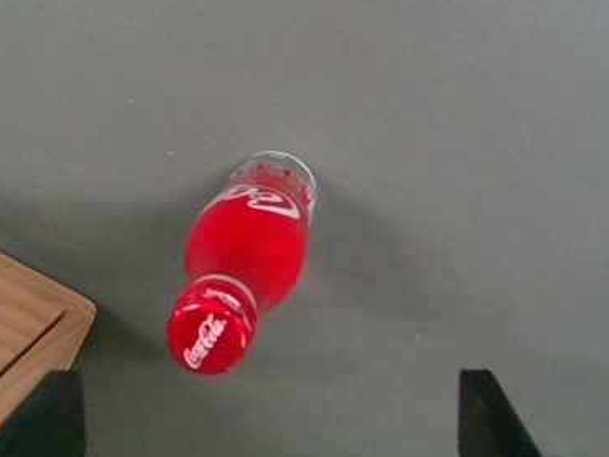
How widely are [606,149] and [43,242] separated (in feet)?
1.156

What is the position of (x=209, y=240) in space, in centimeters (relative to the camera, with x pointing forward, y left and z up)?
(26.4, 3.9, -0.5)

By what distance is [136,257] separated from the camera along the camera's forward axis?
1.346ft

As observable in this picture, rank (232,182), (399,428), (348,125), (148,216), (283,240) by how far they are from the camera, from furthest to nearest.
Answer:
(399,428), (148,216), (348,125), (232,182), (283,240)

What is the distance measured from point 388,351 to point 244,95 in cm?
18.9

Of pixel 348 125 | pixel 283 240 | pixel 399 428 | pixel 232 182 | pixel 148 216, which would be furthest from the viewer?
pixel 399 428

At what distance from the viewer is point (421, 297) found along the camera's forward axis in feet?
1.344

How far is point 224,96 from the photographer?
37.5cm

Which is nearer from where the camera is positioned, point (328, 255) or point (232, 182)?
point (232, 182)

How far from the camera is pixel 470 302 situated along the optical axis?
1.342 feet

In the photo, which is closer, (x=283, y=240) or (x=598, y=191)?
(x=283, y=240)

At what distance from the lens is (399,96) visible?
370 millimetres

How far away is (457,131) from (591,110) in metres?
0.079

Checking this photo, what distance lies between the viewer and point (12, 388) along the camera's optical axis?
30.9cm

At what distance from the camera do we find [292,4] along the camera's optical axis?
355 millimetres

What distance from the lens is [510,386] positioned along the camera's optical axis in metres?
0.427

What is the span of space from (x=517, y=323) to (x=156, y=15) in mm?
292

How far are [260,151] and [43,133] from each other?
13.4cm

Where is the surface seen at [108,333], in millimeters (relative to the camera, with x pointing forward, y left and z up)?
(429, 129, -69)

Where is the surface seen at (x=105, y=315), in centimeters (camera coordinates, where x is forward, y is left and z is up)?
(42.5, 13.1, -5.6)

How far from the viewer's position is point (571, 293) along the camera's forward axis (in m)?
0.404

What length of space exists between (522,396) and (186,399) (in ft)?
0.729

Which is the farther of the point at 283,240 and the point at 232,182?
the point at 232,182
